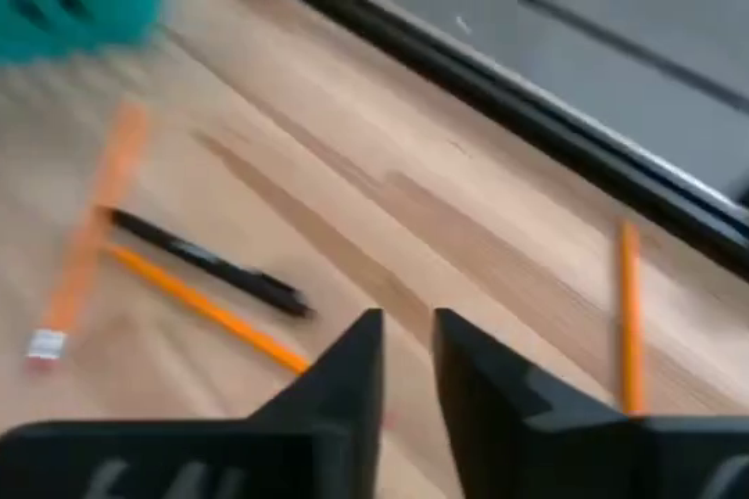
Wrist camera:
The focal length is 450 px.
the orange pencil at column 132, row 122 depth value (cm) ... 30
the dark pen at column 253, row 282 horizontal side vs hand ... left
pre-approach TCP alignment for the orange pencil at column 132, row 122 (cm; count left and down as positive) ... (17, -3)
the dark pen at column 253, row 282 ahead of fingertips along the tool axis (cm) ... 13
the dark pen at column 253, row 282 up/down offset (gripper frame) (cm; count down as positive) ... 5
